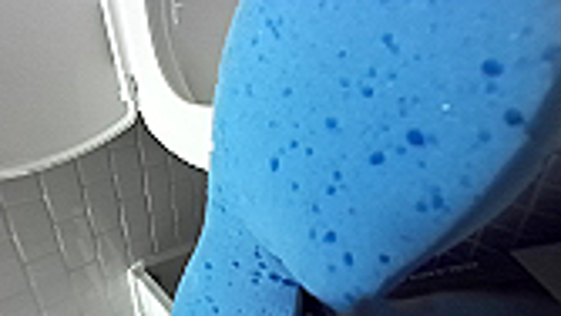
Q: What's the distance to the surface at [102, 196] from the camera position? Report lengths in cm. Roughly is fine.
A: about 79 cm
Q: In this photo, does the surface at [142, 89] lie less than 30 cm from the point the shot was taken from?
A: no
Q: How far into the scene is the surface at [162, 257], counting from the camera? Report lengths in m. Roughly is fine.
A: about 0.98 m
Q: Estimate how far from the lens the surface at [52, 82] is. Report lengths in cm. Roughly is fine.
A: about 42 cm
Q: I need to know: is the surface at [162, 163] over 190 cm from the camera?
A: no
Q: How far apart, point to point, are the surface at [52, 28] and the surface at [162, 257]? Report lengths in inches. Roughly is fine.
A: about 30 in
